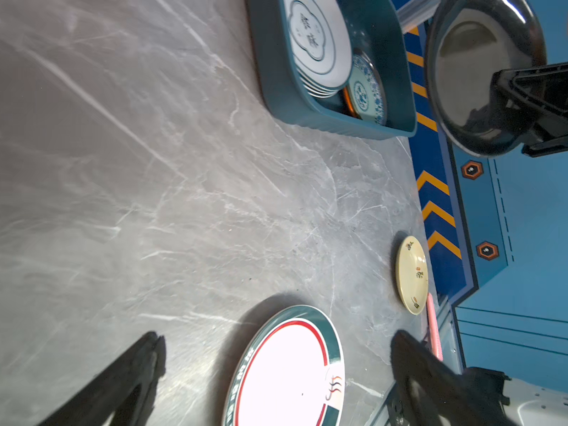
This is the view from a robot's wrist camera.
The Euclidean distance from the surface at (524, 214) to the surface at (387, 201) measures 346 mm.
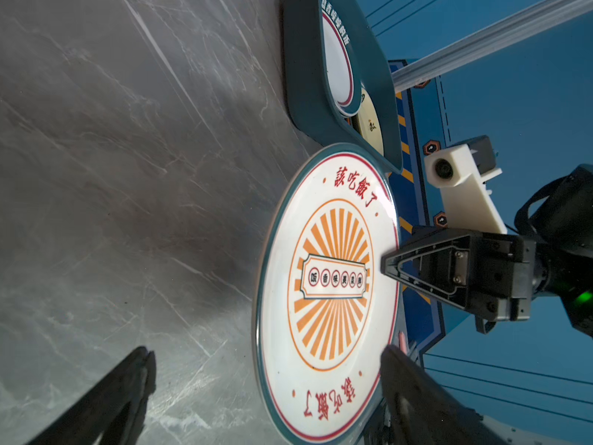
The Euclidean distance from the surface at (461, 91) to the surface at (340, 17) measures 468 mm.
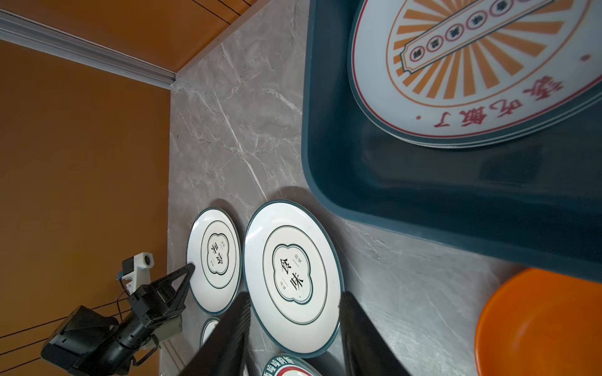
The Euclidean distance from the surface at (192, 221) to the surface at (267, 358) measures 328 mm.
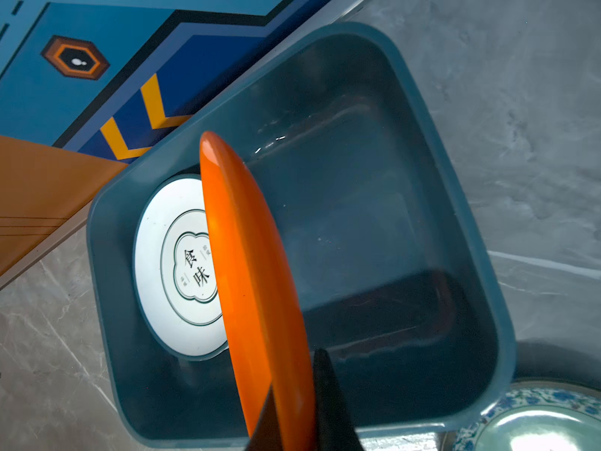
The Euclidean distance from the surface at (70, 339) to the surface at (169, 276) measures 299 mm.
